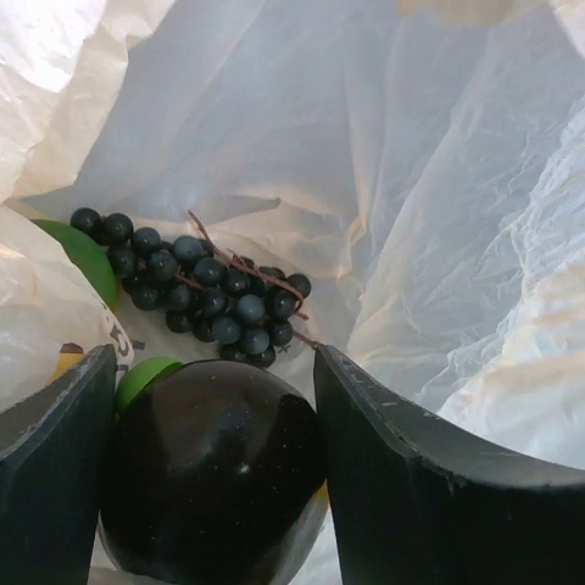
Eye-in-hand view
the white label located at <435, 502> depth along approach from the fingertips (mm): not in this picture
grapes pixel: <201, 289>
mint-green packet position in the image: no mint-green packet visible
